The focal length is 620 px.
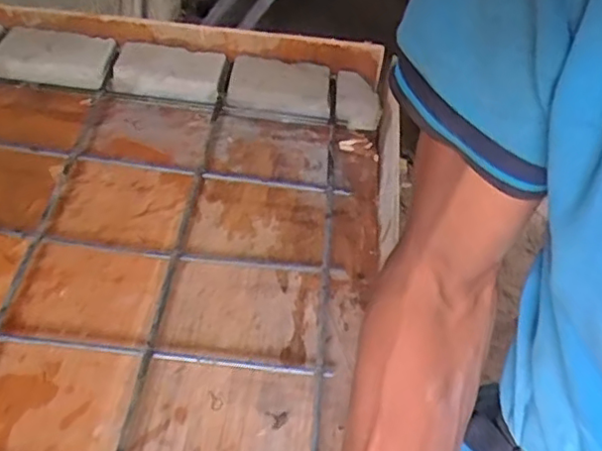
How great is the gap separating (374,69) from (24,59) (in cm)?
46.3

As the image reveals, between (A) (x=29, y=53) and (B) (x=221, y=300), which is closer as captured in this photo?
(B) (x=221, y=300)

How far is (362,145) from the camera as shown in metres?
0.78

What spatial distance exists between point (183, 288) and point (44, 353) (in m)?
0.14

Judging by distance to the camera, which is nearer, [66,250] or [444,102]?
[444,102]

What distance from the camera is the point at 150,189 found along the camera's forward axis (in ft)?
2.26

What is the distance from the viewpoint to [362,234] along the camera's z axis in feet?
2.19

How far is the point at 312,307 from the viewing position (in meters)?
0.61

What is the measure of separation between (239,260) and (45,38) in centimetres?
45.3

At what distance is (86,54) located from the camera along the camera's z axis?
0.81 m

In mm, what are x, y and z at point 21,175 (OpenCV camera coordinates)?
(-327, -58, 711)

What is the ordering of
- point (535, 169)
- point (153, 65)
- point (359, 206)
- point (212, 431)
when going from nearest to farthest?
1. point (535, 169)
2. point (212, 431)
3. point (359, 206)
4. point (153, 65)

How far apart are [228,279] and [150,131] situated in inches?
9.98

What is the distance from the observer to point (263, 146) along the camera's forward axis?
757 mm

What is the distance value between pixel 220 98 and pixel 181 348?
0.34 meters

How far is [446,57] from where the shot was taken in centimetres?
26.5

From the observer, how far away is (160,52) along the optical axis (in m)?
0.80

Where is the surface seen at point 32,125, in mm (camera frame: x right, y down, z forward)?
(-342, -127, 774)

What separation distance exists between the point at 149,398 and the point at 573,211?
411mm

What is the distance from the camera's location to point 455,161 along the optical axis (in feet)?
0.98

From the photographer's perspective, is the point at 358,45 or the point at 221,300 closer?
the point at 221,300

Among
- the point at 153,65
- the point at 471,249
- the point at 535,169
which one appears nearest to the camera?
the point at 535,169

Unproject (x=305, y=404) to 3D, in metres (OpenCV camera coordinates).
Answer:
(0.004, 0.157, 0.543)
